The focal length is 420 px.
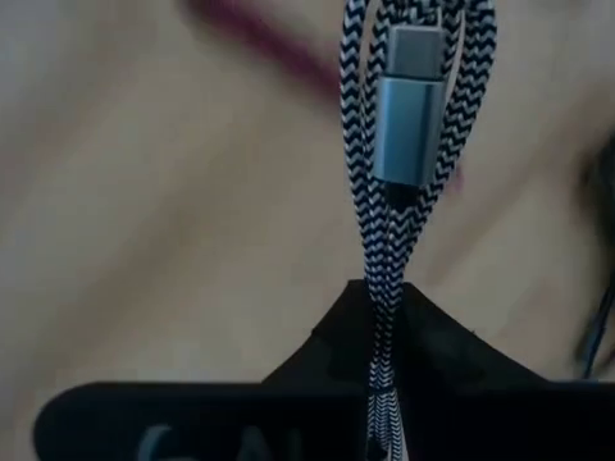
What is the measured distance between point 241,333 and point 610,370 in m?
0.230

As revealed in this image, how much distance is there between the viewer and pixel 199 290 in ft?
0.762

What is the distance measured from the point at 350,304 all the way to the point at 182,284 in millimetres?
162

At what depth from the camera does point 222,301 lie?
0.766 feet

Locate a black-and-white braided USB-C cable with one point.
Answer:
(410, 141)

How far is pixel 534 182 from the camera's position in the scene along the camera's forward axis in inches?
9.01

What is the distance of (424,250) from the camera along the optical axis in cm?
23.2

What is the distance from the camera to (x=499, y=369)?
6.0cm

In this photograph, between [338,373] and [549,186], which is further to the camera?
[549,186]

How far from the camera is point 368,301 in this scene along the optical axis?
90 millimetres

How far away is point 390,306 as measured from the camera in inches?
3.54

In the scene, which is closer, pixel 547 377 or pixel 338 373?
pixel 338 373

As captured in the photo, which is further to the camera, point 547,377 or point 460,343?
point 547,377

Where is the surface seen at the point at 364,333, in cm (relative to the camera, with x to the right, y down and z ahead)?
(1.1, 1.9, 7.6)

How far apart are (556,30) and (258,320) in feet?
0.767

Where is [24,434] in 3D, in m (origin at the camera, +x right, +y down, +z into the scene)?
(-0.154, 0.112, 0.239)

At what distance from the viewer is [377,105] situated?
0.082 meters

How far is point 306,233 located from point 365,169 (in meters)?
0.144
